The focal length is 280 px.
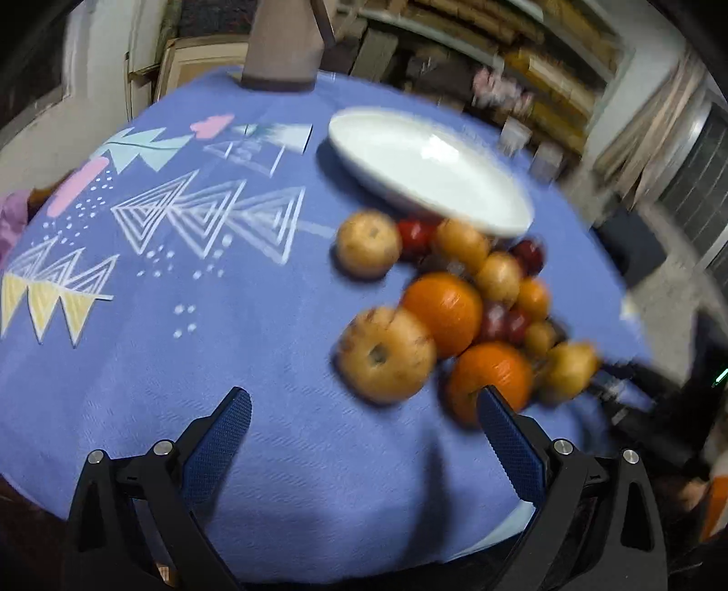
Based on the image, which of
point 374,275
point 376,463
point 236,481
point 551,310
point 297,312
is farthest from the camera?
point 551,310

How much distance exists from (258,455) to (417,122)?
0.438 metres

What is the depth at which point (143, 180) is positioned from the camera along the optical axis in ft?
0.581

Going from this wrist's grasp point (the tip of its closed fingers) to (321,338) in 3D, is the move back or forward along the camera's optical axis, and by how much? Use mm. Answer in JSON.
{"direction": "forward", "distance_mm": 22}

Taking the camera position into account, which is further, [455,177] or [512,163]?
[512,163]

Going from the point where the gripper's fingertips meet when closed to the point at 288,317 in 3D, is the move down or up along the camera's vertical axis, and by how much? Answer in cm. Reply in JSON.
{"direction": "up", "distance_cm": 3.0}

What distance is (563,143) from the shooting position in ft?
3.798

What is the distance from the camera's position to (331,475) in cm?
11.2

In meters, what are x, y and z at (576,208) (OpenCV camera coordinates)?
(1.386, -0.666, 1.364)

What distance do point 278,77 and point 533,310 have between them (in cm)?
54.4

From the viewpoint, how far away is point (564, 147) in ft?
3.847

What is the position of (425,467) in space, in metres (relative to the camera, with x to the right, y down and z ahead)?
(0.031, 0.081, 0.126)

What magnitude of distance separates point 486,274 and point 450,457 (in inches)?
4.76

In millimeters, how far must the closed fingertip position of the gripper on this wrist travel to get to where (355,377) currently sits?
5

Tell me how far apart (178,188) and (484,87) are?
156.0 cm

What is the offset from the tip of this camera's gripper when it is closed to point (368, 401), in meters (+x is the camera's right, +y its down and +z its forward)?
(0.002, 0.013, 0.009)

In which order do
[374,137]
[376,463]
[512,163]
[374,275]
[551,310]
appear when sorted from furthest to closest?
1. [512,163]
2. [374,137]
3. [551,310]
4. [374,275]
5. [376,463]

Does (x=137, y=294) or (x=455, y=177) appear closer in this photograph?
(x=137, y=294)

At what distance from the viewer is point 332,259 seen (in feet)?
0.616

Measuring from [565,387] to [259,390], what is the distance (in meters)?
0.193

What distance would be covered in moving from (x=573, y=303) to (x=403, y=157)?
0.278m

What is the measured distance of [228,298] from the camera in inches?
5.82

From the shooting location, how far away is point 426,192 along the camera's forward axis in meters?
0.272

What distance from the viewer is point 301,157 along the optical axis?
0.256 m

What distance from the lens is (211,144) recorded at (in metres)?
0.232

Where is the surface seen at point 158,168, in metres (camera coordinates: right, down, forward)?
(-0.200, -0.137, 0.191)

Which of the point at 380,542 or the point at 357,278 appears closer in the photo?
the point at 380,542
